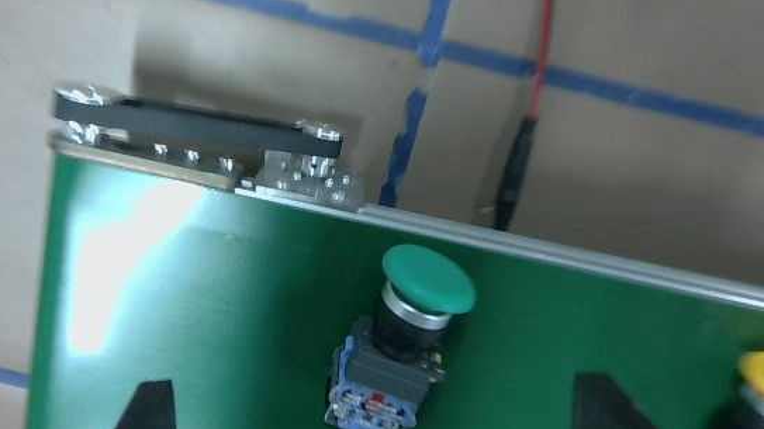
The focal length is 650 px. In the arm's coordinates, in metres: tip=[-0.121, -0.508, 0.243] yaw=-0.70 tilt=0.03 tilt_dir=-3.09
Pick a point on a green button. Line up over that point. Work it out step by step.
Green button: at (421, 274)
Going straight down, the gripper lands at: (355, 261)
Offset right in the image ≈ 0.025 m
Offset up in the image ≈ -0.002 m
Image right, in the arm's axes = (cos(yaw), sin(yaw)) = (cos(-0.70), sin(-0.70)) = (0.765, -0.644)
Image up, in the arm's axes = (-sin(yaw), cos(yaw)) = (0.644, 0.765)
Move = offset right × image right + offset up × image up = 0.025 × (0.765, -0.644) + (-0.002) × (0.644, 0.765) = (0.018, -0.018) m
New position = tip + move = (-0.121, -0.508) + (0.018, -0.018) = (-0.103, -0.526) m
Length of the move = √(0.018² + (-0.018)²) = 0.025 m
Already lined up (within 0.02 m)? 0.025 ≥ 0.02, so no
